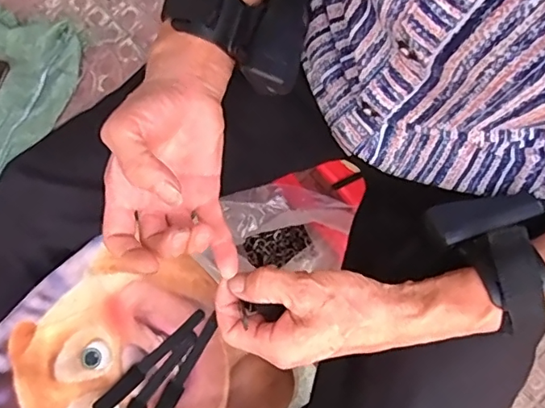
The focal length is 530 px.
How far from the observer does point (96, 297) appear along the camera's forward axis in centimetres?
52.8

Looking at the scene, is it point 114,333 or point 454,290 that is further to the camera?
point 114,333

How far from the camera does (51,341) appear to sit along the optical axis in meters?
0.518

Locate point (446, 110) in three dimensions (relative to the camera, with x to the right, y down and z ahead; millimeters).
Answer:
(97, -52, 300)

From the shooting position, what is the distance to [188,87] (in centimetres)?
33.6

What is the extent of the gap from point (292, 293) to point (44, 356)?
322mm

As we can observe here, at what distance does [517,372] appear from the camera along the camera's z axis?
355mm

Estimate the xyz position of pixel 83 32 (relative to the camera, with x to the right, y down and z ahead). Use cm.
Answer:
(-31.2, -28.3, 87.3)

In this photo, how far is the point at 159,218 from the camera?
0.350m

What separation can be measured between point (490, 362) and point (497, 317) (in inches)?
1.67

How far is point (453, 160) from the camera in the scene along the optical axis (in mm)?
368

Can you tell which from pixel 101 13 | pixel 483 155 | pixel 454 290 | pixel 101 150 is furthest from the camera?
pixel 101 13

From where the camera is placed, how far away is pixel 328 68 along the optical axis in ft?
1.232

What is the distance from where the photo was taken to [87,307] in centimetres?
52.5

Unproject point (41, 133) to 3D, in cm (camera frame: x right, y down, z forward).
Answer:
(-36.5, -11.1, 83.1)

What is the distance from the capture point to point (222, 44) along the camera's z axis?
0.350m

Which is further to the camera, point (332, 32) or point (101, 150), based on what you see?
point (101, 150)

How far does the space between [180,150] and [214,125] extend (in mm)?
28

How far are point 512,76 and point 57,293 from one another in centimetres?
46.1

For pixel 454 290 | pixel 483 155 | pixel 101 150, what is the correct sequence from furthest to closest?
pixel 101 150, pixel 483 155, pixel 454 290

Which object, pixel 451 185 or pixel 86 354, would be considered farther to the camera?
pixel 86 354

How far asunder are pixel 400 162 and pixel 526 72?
0.533 feet

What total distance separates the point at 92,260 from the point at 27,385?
0.438ft
